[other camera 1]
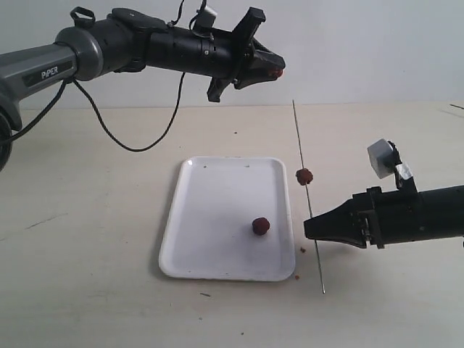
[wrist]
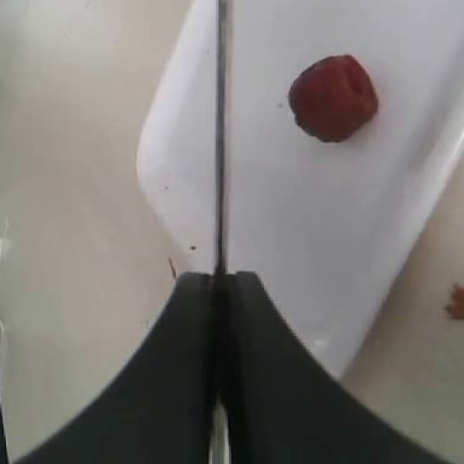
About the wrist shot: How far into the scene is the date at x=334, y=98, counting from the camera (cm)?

around 17.6 centimetres

